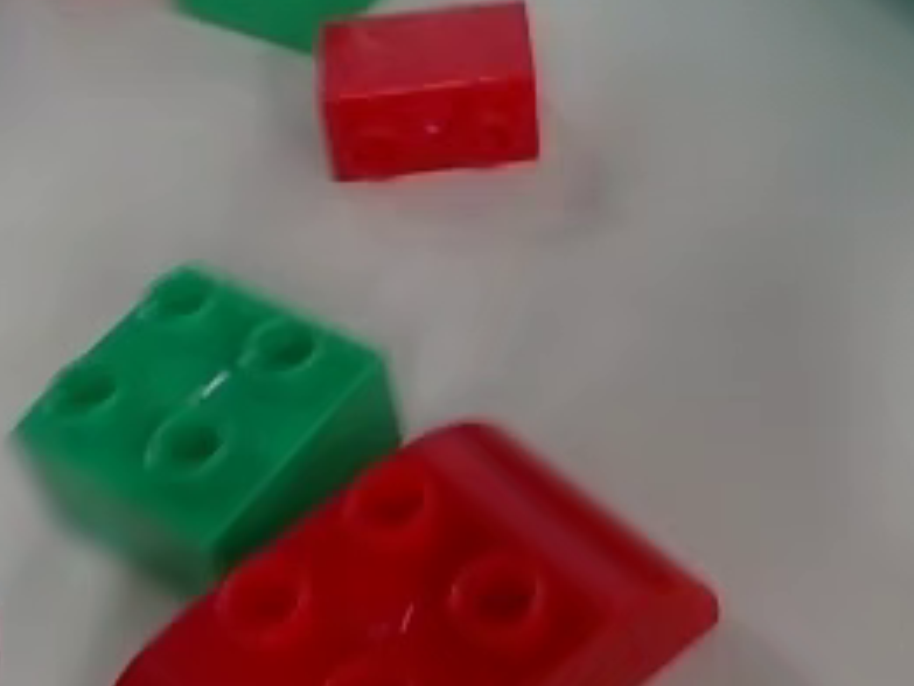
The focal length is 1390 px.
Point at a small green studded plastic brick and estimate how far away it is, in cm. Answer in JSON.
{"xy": [218, 414], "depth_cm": 15.5}
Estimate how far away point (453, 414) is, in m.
0.18
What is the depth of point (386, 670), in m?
0.13
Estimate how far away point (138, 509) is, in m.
0.15
